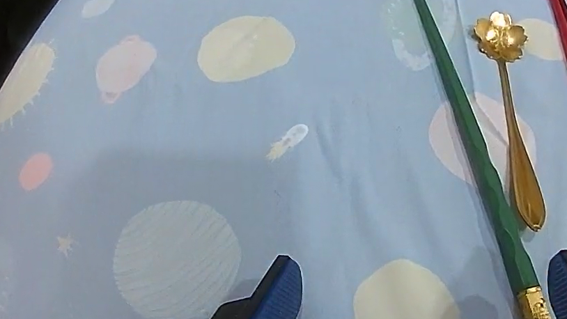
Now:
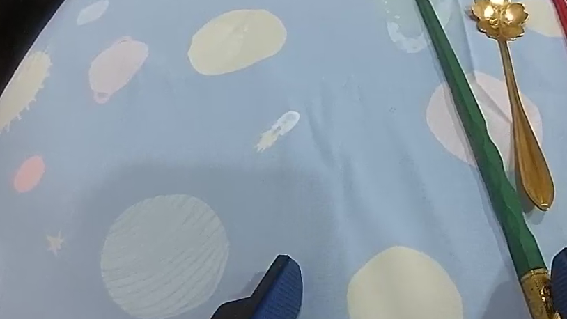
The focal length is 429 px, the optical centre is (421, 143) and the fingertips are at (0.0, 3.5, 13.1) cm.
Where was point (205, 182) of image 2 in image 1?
[216, 190]
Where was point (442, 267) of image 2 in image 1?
[441, 281]
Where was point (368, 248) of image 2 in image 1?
[373, 260]
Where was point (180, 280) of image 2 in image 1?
[192, 285]
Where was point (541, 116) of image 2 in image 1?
[536, 139]
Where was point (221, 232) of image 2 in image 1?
[233, 240]
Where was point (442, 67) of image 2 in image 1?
[445, 87]
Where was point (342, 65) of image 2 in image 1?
[349, 80]
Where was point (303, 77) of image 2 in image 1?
[311, 90]
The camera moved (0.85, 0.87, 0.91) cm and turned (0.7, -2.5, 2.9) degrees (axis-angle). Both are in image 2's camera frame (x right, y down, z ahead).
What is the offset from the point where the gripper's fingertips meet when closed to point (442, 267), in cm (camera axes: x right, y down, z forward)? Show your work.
Match in image 1: (441, 281)
Lens distortion: small
Without the rotation = (441, 281) rotated by (-0.7, 2.5, -2.9) degrees = (467, 286)
Parallax in x = 467 − 442 = 25 px
Pixels from centre = 467 − 421 = 46 px
Depth = (focal length × move right − pixels from centre × move ahead) ÷ parallax = (429 × 0.85 − 46 × 0.91) ÷ 25 = (364.65 − 41.86) ÷ 25 = 322.79 ÷ 25 = 12.9 cm
Right of the camera ≈ 0.6 cm
Down from the camera ≈ 3.9 cm
From the fingertips = (right, down, depth) − fingertips = (0.6, 3.9, 12.9) − (0.0, 3.5, 13.1) = (0.6, 0.4, -0.2) cm
Would the fingertips close on that exact spot? yes
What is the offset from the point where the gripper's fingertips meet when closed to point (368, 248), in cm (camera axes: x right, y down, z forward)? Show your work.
Match in image 1: (373, 260)
Lens distortion: small
Without the rotation = (373, 260) rotated by (-0.7, 2.5, -2.9) degrees = (398, 267)
Parallax in x = 398 − 368 = 30 px
Pixels from centre = 398 − 421 = -23 px
Depth = (focal length × move right − pixels from centre × move ahead) ÷ parallax = (429 × 0.85 − (-23) × 0.91) ÷ 30 = (364.65 − (-20.93)) ÷ 30 = 385.58 ÷ 30 = 12.9 cm
Right of the camera ≈ -1.7 cm
Down from the camera ≈ 3.3 cm
From the fingertips = (right, down, depth) − fingertips = (-1.7, 3.3, 12.9) − (0.0, 3.5, 13.1) = (-1.7, -0.2, -0.2) cm
Would the fingertips close on that exact spot? yes
